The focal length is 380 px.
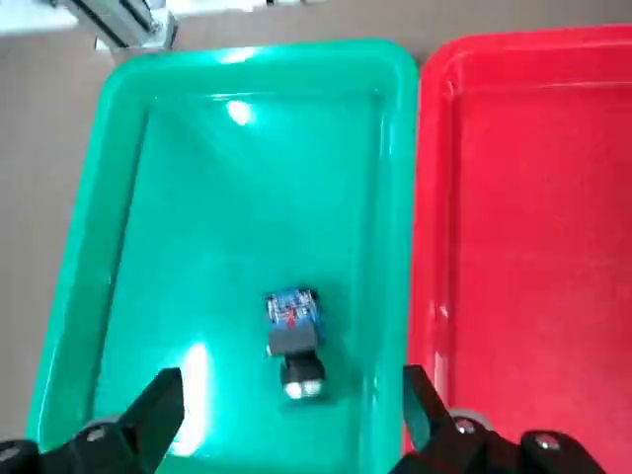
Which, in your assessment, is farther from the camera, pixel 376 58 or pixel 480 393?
pixel 376 58

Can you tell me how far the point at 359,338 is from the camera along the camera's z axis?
10.38 inches

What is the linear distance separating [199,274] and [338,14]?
250 millimetres

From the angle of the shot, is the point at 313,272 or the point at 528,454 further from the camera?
the point at 313,272

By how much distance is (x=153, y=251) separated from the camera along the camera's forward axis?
0.315 meters

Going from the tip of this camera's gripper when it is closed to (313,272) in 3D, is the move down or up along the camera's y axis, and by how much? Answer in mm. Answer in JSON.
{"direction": "up", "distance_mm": 30}

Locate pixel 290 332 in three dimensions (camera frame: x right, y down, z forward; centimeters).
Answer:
(-1.7, 6.0, 24.7)

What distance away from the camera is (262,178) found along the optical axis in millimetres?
308

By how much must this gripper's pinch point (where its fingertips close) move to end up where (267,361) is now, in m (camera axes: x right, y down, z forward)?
(-0.028, 0.034, 0.120)

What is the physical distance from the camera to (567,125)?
0.266 meters

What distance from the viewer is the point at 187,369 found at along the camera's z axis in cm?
28.7

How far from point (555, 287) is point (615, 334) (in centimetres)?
4.2

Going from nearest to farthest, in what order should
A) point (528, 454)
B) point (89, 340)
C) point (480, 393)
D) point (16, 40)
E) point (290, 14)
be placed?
point (528, 454) < point (480, 393) < point (89, 340) < point (290, 14) < point (16, 40)

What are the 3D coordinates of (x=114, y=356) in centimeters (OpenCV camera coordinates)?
(-16.2, 9.4, 30.2)

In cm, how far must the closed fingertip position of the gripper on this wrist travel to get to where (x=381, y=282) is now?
11.3

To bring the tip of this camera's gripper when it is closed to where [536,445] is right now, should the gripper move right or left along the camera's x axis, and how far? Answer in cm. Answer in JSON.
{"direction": "right", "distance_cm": 6.1}

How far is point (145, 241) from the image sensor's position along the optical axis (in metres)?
0.318

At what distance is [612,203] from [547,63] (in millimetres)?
104

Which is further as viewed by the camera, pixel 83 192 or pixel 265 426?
pixel 83 192

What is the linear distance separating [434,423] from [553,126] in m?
0.248

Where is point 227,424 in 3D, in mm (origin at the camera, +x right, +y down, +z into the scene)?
(-64, 133, 272)

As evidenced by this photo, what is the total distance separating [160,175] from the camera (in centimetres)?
32.9

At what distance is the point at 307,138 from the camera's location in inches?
12.05

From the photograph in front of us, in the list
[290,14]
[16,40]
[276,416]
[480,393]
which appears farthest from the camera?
[16,40]

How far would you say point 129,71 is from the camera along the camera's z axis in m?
0.323

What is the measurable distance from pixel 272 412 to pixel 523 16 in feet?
1.151

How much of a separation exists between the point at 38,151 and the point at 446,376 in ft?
1.357
